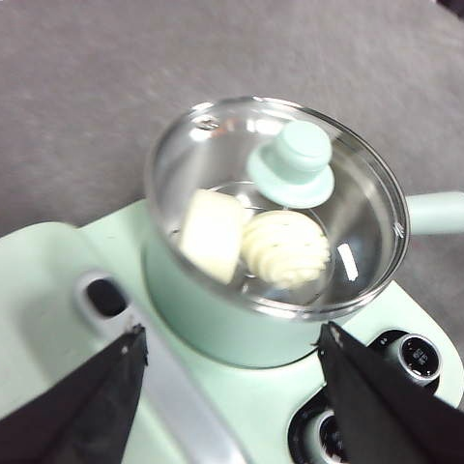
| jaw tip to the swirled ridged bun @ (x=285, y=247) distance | 15 cm. |
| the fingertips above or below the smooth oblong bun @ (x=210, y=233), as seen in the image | Below. |
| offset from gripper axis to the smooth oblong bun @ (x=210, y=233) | Left: 2 cm; down: 2 cm. |
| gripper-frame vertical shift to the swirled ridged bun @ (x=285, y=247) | Down: 3 cm. |
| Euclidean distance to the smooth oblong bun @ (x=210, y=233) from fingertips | 14 cm. |
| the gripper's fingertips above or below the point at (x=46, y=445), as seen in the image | Above. |
